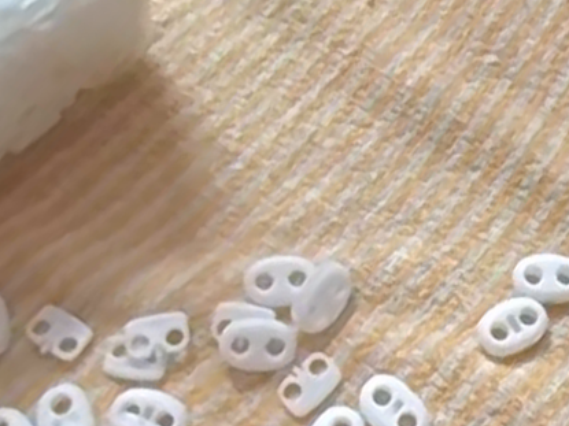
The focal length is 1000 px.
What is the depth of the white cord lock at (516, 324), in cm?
30.5
